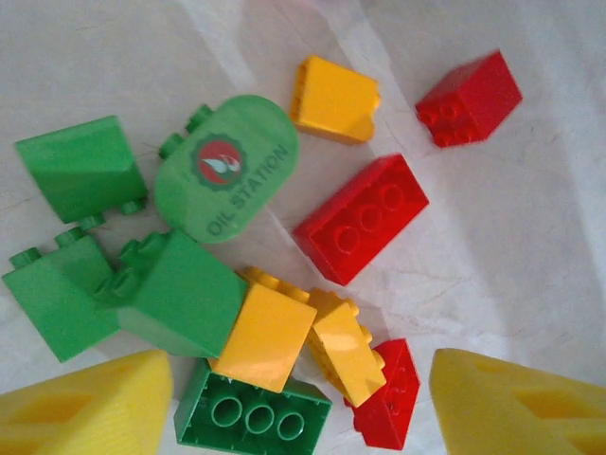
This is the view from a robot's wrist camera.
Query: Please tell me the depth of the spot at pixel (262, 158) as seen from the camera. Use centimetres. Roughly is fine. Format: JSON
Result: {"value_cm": 15}
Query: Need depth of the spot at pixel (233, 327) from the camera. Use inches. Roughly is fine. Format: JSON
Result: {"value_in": 6}
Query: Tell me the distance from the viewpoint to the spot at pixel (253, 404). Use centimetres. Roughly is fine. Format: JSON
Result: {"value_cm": 16}
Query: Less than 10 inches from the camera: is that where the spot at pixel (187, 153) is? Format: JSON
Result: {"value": true}
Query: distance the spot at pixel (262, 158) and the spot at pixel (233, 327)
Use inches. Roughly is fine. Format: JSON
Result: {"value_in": 3}
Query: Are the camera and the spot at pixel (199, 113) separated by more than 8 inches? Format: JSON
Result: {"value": false}
